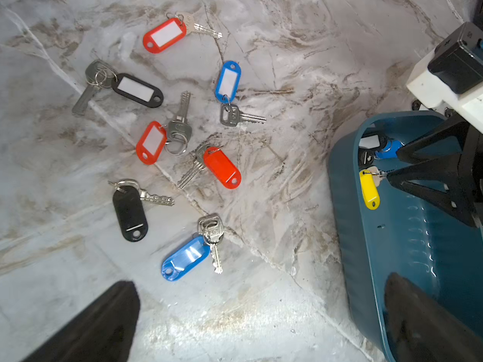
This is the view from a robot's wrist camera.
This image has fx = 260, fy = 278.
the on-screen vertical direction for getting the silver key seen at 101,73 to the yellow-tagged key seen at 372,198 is down
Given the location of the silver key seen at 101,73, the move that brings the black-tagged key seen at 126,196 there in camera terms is 3.0cm to the left, 10.8cm up and 1.1cm forward.
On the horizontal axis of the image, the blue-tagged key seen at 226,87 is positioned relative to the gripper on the left.
